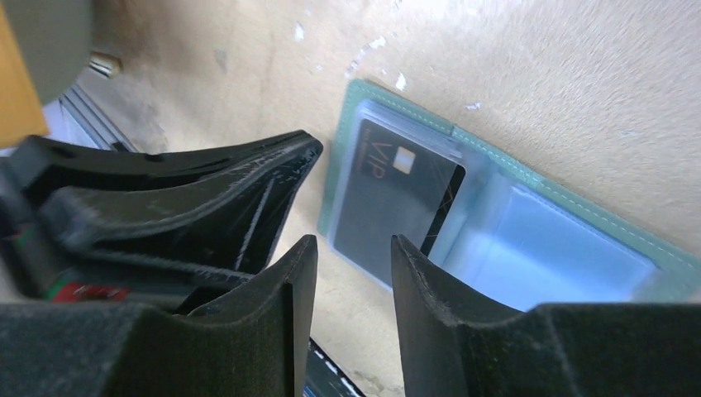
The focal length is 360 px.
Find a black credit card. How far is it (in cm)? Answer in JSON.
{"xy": [405, 179], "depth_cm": 16.5}
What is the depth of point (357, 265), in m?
0.209
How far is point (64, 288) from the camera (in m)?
0.098
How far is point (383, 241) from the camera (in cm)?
18.9
